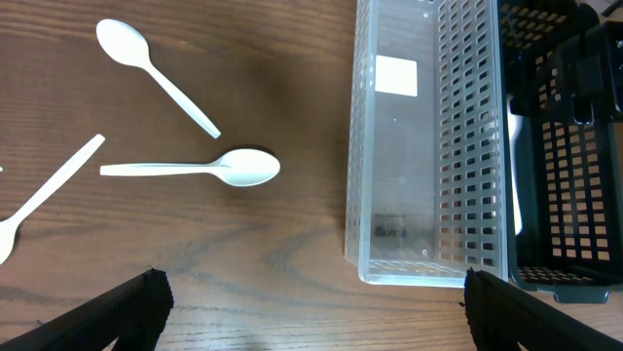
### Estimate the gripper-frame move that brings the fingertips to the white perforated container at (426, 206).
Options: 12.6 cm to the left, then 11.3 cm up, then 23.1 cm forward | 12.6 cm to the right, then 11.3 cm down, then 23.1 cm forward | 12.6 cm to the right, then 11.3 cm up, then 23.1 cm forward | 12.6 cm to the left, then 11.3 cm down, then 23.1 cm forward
12.6 cm to the right, then 11.3 cm down, then 23.1 cm forward

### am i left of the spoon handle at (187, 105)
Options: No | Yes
No

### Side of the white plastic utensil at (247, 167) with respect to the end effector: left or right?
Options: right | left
left

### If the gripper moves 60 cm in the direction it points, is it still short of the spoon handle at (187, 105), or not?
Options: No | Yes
No

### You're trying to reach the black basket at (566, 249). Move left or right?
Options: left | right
right

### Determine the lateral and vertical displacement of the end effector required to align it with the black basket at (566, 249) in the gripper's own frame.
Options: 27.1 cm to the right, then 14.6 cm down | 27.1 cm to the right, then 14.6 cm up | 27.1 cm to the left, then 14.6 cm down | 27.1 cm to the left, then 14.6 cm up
27.1 cm to the right, then 14.6 cm down

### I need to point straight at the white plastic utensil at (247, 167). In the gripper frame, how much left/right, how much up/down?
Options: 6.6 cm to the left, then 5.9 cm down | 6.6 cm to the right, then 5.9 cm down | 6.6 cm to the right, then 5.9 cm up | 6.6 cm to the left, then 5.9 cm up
6.6 cm to the left, then 5.9 cm down

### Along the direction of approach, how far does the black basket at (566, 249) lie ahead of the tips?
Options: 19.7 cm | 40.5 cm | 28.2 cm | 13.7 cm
19.7 cm

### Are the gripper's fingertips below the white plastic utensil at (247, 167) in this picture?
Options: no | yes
yes

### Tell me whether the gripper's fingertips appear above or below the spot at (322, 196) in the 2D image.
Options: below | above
below

